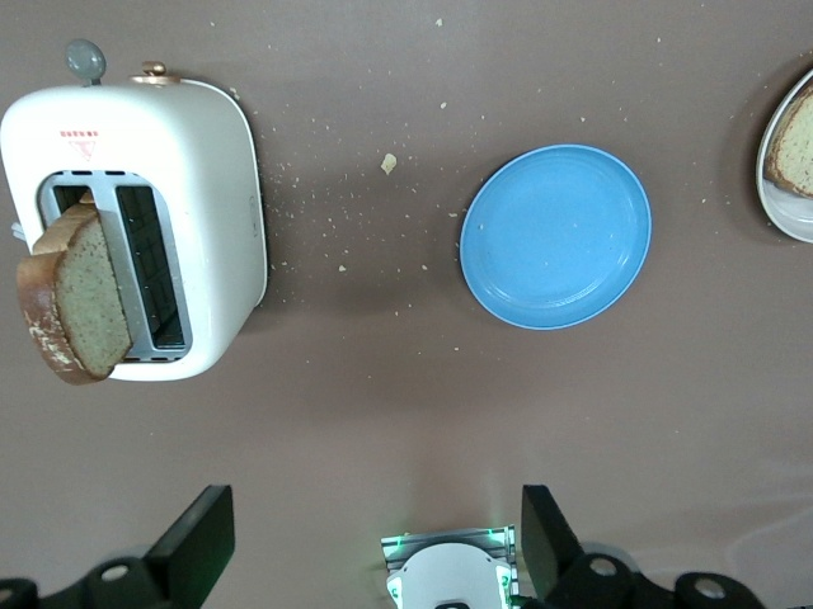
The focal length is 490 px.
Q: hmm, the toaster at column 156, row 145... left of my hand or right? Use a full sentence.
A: Aligning the TCP with the toaster at column 156, row 145 requires a shift to the left.
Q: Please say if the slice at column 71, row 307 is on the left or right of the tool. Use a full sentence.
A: In this image, the slice at column 71, row 307 sits on the gripper's left.
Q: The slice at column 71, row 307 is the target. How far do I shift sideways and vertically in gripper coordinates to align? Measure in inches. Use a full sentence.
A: In the gripper frame, pointing the fingers straight at the slice at column 71, row 307 calls for a shift of 8.0 inches left and 2.0 inches up.
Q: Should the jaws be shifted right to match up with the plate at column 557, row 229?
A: yes
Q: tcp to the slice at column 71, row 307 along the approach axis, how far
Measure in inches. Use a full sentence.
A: The gripper's remaining advance to be level with the slice at column 71, row 307 is 5.8 inches.
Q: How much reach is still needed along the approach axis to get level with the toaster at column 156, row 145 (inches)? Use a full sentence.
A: In the pointing direction, the distance still to close between the jaws and the toaster at column 156, row 145 is 6.8 inches.
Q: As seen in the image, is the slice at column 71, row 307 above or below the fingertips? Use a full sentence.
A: The slice at column 71, row 307 appears above the fingertips in the image.
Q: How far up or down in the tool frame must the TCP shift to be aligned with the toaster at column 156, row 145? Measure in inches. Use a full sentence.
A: The up/down move of the end effector in its own frame that lines it up with the toaster at column 156, row 145 is 6.2 inches up.
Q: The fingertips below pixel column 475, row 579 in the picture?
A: No.
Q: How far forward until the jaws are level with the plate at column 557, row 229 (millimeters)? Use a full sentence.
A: Ignoring sideways offset, the plate at column 557, row 229 is ahead of the fingertips along the gripper's axis by 364 millimeters.
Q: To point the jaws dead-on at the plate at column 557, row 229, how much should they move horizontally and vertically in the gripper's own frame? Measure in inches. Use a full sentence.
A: The alignment correction needed for the plate at column 557, row 229 in the gripper's own frame is 6.4 inches right and 4.6 inches up.
